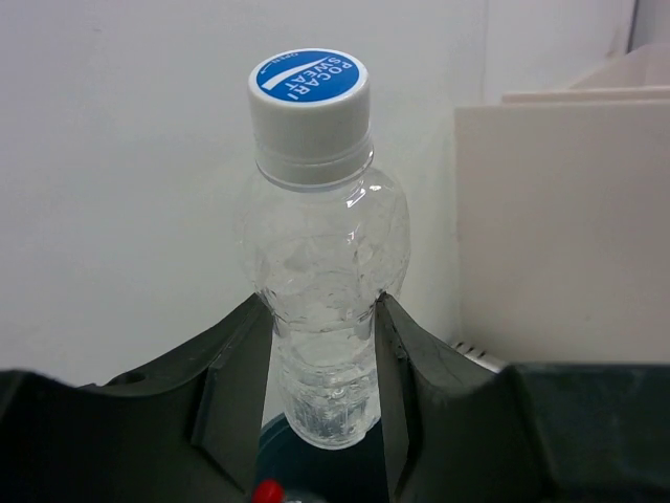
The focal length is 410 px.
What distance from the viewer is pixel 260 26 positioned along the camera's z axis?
49.5cm

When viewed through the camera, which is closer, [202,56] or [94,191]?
[94,191]

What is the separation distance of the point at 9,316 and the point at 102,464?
451 millimetres

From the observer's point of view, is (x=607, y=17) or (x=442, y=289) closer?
(x=442, y=289)

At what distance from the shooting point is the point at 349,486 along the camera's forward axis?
0.568 meters

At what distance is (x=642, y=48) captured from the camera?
1550 millimetres

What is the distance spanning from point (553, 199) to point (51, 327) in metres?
0.796

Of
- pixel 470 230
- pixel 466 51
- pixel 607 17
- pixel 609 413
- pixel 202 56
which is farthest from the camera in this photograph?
pixel 607 17

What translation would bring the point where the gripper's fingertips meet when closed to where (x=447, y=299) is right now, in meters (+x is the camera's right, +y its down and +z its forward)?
(0.264, 0.093, 0.822)

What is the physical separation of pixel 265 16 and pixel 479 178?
0.536m

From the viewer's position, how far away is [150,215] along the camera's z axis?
461mm

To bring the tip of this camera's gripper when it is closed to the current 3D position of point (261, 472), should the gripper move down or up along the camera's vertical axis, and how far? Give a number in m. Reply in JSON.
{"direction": "down", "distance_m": 0.251}

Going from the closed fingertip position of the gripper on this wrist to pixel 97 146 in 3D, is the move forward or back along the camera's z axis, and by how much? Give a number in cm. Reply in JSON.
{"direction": "forward", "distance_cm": 26.0}

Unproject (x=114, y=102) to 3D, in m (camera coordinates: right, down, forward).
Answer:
(-0.226, -0.151, 0.410)

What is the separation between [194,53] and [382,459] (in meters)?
0.543

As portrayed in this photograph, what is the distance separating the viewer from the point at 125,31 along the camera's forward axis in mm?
401

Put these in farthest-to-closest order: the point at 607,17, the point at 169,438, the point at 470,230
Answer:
the point at 607,17 > the point at 470,230 > the point at 169,438

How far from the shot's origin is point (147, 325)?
1.601 ft

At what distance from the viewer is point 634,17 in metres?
1.563

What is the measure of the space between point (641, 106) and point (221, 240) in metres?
0.652

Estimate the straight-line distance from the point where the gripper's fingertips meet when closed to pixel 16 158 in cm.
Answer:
37.3

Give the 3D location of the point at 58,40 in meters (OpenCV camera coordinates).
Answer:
(-0.254, -0.191, 0.367)

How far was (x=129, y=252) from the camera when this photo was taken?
45.5 centimetres

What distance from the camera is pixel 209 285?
0.535m

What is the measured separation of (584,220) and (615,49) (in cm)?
110.7

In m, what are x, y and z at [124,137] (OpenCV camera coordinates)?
(-0.223, -0.119, 0.423)

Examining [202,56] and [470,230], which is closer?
[202,56]
